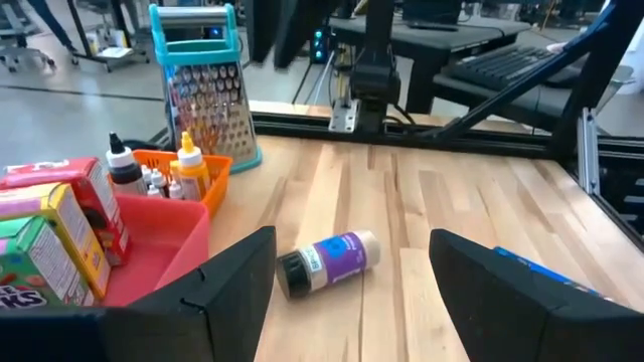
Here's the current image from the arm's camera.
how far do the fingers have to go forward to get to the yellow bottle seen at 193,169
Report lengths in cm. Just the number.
29.0
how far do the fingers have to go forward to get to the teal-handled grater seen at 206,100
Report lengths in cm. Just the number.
40.3
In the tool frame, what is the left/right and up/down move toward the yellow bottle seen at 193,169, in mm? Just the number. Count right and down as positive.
-175, 66
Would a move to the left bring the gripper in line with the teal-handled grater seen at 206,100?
yep
